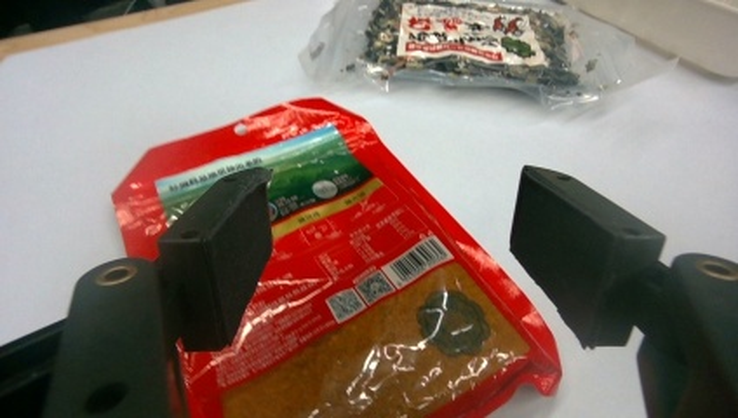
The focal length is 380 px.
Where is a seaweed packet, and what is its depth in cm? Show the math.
Pixel: (530, 47)
Opposite edges: (315, 29), (632, 63)
Size in pixels = √((632 − 315)² + (63 − 29)²) = 319 px
Actual size ≈ 27.2 cm
Depth = focal length × actual size ÷ size in pixels = 380 × 27.2 ÷ 319 = 32.4 cm
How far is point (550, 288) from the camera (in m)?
0.091
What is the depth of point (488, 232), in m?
0.210
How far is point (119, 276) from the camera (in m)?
0.070
